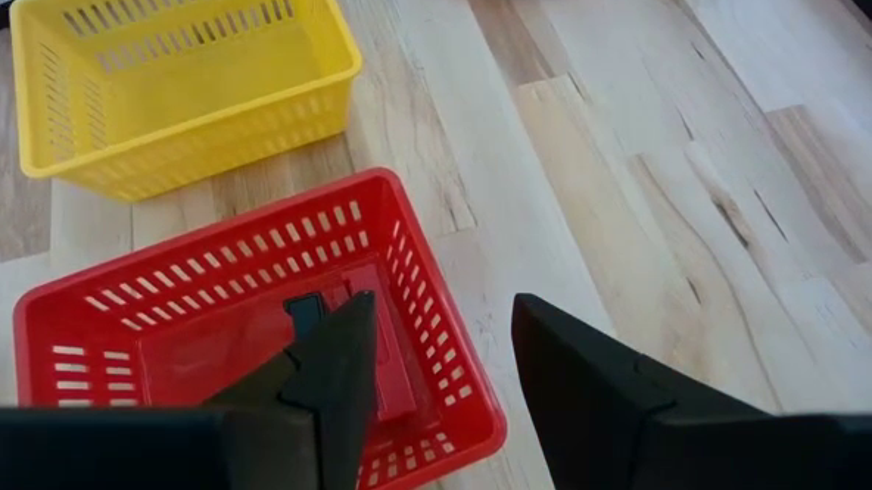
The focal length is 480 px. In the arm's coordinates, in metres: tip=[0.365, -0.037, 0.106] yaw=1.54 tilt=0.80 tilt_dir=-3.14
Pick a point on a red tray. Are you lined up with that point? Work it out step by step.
Red tray: at (430, 317)
Spot straight below the gripper: (434, 376)
Error right in the picture ≈ -0.002 m
Error up in the picture ≈ 0.020 m
Picture right, in the arm's axes = (cos(yaw), sin(yaw)) = (cos(1.54), sin(1.54)) = (0.031, 1.000)
Picture up, in the arm's axes = (-sin(yaw), cos(yaw)) = (-1.000, 0.031)
Move = error right × picture right + error up × picture up = -0.002 × (0.031, 1.000) + 0.020 × (-1.000, 0.031) = (-0.020, -0.001) m
Target = tip + move = (0.365, -0.037) + (-0.020, -0.001) = (0.345, -0.038) m
Length of the move = √((-0.020)² + (-0.001)²) = 0.02002 m
Lined up (within 0.02 m)? 0.02002 ≥ 0.02, so no
